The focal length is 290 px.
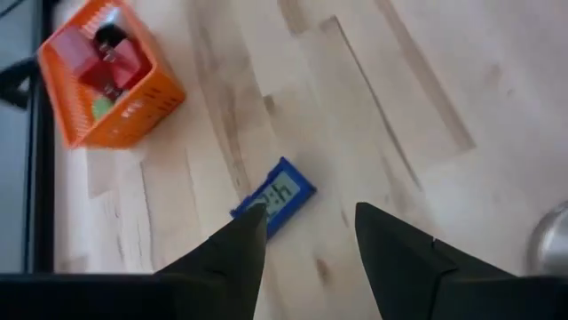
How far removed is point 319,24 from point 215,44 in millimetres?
111

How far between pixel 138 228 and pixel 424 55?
0.950 ft

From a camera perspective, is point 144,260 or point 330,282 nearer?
point 330,282

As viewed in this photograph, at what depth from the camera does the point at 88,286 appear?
3.4cm

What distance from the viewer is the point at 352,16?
0.807 feet

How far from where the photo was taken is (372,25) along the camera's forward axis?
0.237m

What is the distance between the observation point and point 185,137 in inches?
10.97

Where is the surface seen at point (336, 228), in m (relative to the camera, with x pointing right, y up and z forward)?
(0.036, -0.047, 0.208)

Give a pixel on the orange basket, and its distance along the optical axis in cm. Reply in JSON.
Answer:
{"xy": [133, 116], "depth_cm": 26.2}

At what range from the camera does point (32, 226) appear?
0.303 m

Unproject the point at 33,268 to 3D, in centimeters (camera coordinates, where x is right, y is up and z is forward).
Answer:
(-25.7, -10.7, 28.9)

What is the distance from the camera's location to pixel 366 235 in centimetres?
9.4

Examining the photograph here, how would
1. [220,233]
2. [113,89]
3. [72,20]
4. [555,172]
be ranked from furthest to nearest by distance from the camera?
[72,20], [113,89], [555,172], [220,233]

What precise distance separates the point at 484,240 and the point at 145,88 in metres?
0.274

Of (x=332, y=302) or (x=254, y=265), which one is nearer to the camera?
(x=254, y=265)

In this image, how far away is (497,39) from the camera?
199 millimetres

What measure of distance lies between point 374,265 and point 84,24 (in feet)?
1.158

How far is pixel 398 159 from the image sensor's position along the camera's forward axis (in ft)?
0.668

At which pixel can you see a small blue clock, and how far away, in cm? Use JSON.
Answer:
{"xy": [276, 197], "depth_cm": 21.6}
